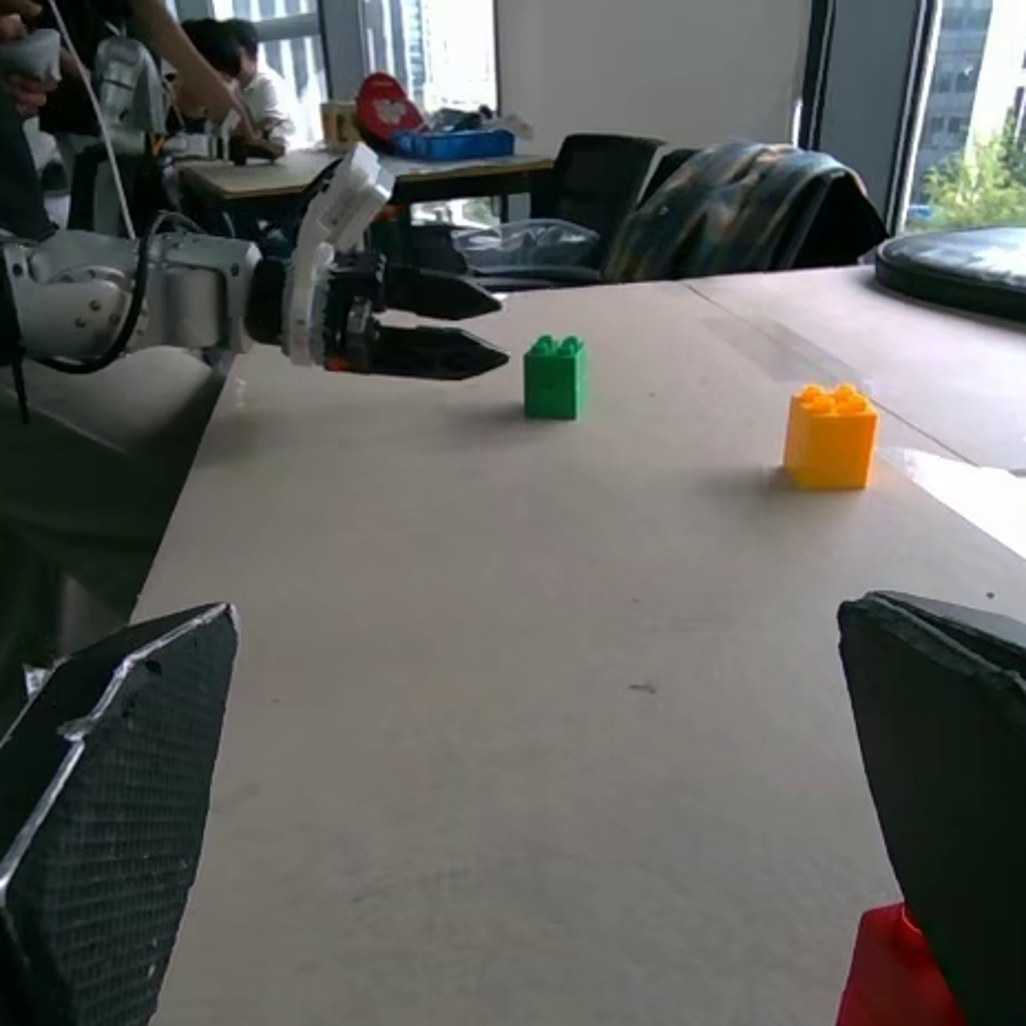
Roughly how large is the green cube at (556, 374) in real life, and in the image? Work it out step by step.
Actual size: about 4.1 cm
Opposite edges: (556, 343), (556, 419)
Size in pixels = 419 - 343 = 76 px
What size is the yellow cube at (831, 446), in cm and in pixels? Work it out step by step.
Actual size: about 4.5 cm
Opposite edges: (831, 390), (831, 489)
Size in pixels = 489 - 390 = 99 px
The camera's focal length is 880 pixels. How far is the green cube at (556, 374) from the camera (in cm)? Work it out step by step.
Distance from the camera = focal length * actual size / size in pixels = 880 * 4.1 / 76 = 47.5 cm
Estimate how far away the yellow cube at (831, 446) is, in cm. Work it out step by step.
Distance from the camera = focal length * actual size / size in pixels = 880 * 4.5 / 99 = 40.0 cm
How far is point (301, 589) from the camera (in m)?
0.352
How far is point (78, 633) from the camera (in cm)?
89.9
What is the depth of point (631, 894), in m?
0.215
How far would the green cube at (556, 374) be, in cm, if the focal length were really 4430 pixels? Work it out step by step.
Distance from the camera = focal length * actual size / size in pixels = 4430 * 4.1 / 76 = 239.0 cm
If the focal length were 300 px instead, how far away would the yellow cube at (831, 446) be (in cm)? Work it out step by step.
Distance from the camera = focal length * actual size / size in pixels = 300 * 4.5 / 99 = 13.6 cm
